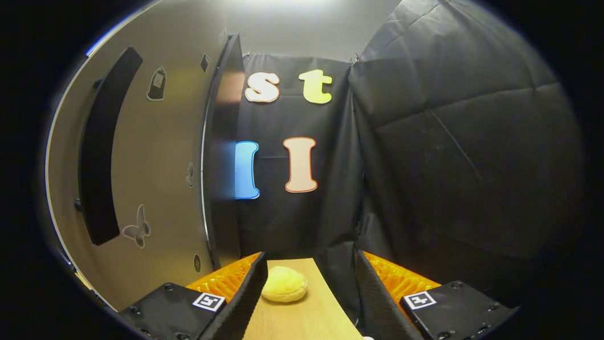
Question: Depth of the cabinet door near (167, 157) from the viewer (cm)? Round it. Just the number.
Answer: 22

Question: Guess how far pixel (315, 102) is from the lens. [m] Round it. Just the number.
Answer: 0.97

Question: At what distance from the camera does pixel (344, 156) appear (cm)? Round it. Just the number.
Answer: 97

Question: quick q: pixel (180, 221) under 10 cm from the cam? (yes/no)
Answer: No

